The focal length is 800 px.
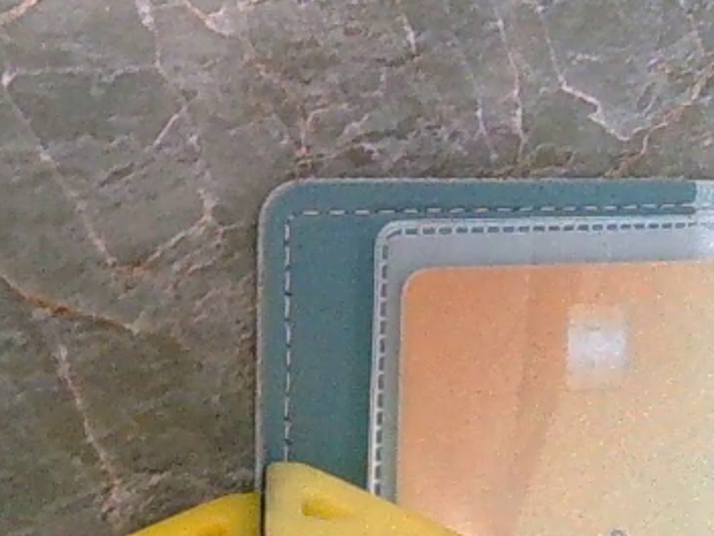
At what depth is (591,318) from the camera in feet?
0.355

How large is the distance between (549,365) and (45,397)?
0.204ft

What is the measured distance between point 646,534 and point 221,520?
0.206ft

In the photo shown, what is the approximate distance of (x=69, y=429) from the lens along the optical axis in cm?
8.7

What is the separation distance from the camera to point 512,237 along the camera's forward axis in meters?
0.104

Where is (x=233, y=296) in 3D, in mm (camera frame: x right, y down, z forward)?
(-14, 3, 92)

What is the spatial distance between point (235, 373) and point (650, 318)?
5.6 cm

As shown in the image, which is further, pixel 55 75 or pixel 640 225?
pixel 640 225

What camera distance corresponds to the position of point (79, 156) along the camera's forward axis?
0.272 ft

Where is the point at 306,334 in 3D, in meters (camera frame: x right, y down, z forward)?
(-0.006, 0.008, 0.096)

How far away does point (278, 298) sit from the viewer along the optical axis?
9.4cm

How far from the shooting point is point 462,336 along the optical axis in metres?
0.102

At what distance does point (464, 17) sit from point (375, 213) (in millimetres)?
27

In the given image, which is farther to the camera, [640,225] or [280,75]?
[640,225]

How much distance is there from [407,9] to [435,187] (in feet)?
0.072

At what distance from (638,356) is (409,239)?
0.118ft

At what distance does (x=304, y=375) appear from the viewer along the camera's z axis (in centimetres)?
9.7

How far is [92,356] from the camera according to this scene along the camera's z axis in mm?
87

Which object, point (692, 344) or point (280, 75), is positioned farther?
point (692, 344)

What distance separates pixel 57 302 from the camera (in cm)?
8.4

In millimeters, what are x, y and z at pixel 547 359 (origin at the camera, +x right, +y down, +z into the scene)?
(24, 11, 106)
